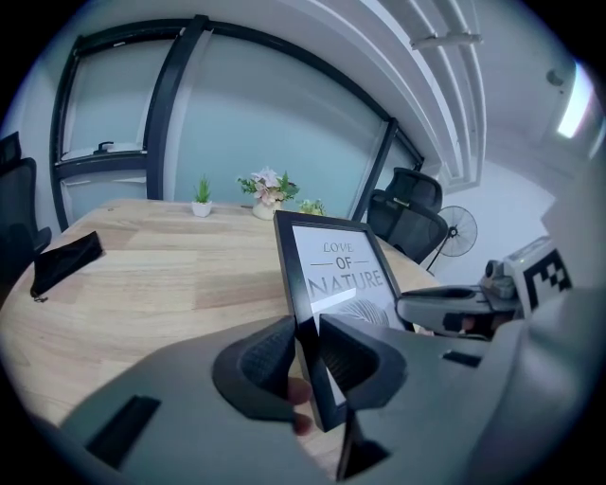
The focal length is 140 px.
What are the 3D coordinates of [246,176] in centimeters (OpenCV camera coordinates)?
(-39.1, -44.4, 85.8)

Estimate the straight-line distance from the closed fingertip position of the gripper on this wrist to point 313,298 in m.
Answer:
0.01

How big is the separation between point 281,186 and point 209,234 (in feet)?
0.91

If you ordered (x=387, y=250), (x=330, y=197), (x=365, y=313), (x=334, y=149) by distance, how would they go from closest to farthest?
(x=365, y=313) → (x=387, y=250) → (x=334, y=149) → (x=330, y=197)

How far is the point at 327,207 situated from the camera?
1.27 metres

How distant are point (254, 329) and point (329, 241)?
0.355 feet

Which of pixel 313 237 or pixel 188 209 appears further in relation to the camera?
pixel 188 209

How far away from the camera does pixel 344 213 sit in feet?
4.57

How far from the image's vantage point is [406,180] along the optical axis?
0.60 metres

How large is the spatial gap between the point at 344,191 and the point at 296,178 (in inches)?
19.28

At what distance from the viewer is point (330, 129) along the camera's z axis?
907 mm

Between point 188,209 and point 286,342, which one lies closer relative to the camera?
point 286,342

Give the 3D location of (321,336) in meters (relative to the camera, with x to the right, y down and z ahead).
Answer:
(0.013, 0.073, 0.099)

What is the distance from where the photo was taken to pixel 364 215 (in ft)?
4.62

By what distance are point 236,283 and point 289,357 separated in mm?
183

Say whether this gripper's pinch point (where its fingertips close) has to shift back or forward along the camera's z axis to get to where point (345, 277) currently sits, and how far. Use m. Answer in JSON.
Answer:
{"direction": "forward", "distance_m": 0.031}

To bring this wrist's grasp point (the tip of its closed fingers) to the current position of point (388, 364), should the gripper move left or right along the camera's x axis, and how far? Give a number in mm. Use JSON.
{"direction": "right", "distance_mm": 27}

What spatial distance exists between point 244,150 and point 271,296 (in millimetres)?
925

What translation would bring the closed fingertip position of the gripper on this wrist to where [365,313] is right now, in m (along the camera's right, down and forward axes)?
(0.053, 0.019, 0.022)

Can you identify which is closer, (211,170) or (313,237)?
(313,237)

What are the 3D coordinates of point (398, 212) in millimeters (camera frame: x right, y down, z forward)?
(499, -165, 679)

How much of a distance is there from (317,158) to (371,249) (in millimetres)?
1054

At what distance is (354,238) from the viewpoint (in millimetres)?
169

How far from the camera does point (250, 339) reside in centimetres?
6.7

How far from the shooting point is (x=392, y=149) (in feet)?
3.99

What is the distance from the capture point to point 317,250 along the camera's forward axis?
0.466 ft

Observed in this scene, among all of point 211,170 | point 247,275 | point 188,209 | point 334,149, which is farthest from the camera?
point 334,149
